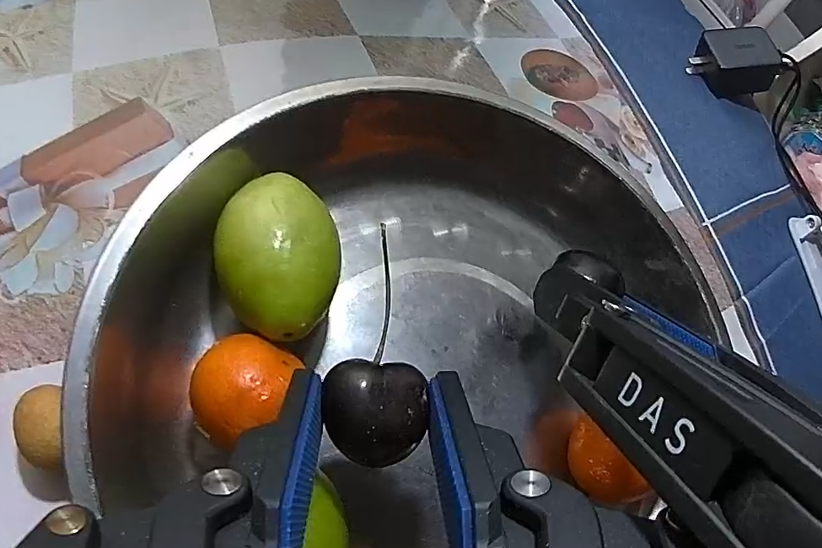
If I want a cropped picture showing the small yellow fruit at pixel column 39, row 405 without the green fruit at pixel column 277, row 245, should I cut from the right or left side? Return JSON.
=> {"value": "right"}
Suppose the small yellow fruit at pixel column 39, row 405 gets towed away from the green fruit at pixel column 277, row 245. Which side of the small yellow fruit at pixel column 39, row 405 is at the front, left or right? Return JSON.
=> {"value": "left"}
